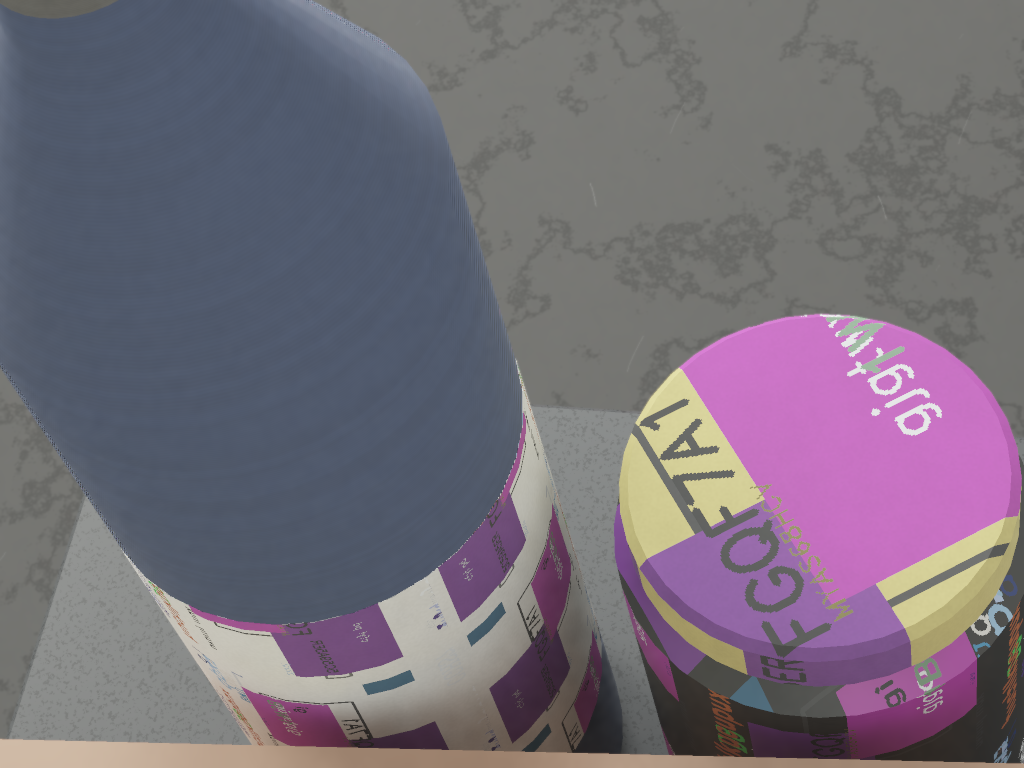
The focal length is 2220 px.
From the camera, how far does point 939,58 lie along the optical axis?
1492 mm

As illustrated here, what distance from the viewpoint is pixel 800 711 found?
1.424 ft

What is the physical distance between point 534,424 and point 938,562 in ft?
0.290

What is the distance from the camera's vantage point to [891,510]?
0.433 meters

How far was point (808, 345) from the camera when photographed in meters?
0.456

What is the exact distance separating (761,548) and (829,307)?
0.982 m

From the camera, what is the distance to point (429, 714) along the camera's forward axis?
0.466 meters

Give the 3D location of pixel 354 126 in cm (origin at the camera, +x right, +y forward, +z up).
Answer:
(-2.5, 35.9, 4.2)

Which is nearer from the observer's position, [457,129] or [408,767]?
[408,767]

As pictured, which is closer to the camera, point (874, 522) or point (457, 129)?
point (874, 522)

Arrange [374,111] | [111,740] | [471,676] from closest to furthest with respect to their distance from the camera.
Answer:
[374,111]
[471,676]
[111,740]

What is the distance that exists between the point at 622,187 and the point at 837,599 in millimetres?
1068

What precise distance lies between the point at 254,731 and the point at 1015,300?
971 millimetres

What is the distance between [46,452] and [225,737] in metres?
0.884

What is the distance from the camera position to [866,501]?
435mm

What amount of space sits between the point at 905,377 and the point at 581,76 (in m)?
1.109

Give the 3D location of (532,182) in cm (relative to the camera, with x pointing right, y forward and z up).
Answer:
(1.4, 149.4, 13.5)

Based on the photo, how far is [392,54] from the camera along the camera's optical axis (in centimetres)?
38.7

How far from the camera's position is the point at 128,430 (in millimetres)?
367

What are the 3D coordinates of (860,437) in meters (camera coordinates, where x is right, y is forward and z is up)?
(0.069, 0.442, -0.011)

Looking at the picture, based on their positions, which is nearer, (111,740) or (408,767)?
(408,767)

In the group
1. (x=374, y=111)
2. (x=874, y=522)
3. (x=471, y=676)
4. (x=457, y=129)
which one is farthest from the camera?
(x=457, y=129)

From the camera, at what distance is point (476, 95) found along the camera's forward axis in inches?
60.76
